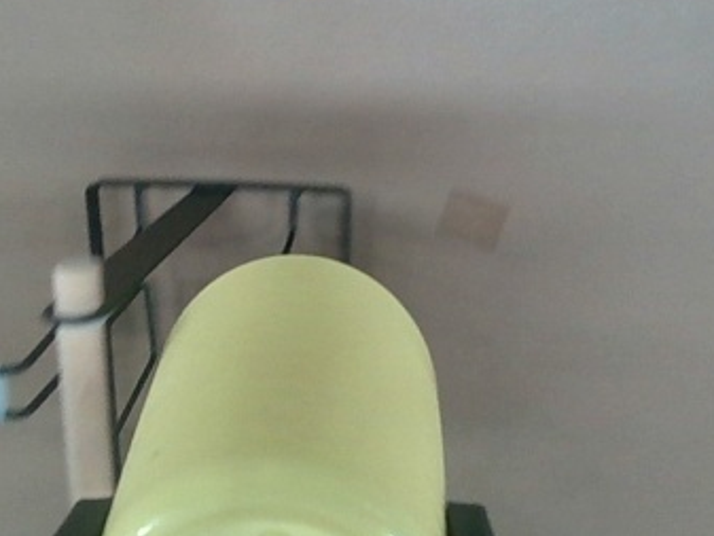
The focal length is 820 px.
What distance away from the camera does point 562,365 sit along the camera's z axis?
417 mm

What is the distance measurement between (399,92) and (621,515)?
25.2 cm

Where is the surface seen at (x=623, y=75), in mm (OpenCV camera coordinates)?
(121, -87, 370)

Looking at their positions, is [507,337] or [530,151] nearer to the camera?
[530,151]

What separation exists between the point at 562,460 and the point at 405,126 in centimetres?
19.3

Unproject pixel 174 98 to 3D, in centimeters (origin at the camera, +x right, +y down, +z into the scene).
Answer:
(-8.8, -8.2, 39.4)

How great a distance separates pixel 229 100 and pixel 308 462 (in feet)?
0.966

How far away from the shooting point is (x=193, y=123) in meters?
0.397

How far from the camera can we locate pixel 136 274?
10.53 inches

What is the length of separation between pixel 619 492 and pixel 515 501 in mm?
54

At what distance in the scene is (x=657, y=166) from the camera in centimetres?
38.1

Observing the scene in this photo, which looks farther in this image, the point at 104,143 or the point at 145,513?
the point at 104,143

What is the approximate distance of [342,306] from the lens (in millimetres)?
179

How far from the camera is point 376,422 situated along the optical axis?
0.465ft

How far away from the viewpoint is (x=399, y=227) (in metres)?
0.403

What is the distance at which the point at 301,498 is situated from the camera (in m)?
0.118

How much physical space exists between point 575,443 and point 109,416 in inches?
10.34

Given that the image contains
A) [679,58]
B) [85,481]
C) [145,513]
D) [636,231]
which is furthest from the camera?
[636,231]

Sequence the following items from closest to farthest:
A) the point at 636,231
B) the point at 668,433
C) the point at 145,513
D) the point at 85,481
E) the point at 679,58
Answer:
1. the point at 145,513
2. the point at 85,481
3. the point at 679,58
4. the point at 636,231
5. the point at 668,433

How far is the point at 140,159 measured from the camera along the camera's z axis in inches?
15.94

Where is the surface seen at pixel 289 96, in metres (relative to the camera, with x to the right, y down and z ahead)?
(-0.032, -0.082, 0.388)

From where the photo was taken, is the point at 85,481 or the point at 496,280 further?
the point at 496,280

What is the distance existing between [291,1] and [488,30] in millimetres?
91
